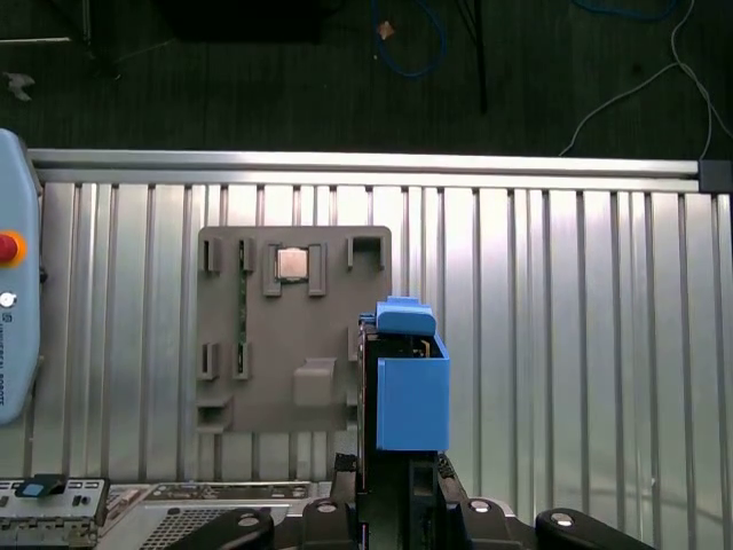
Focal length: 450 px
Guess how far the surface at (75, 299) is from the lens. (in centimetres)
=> Somewhere near 48.1cm.
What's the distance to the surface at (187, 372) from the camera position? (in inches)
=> Maybe 18.9in.
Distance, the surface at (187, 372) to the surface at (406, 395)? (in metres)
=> Around 0.416m.
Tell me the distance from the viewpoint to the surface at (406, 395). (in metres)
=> It's 0.122m away.
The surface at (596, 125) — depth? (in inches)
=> That's 53.7in.
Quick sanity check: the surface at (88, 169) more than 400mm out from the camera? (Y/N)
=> Y
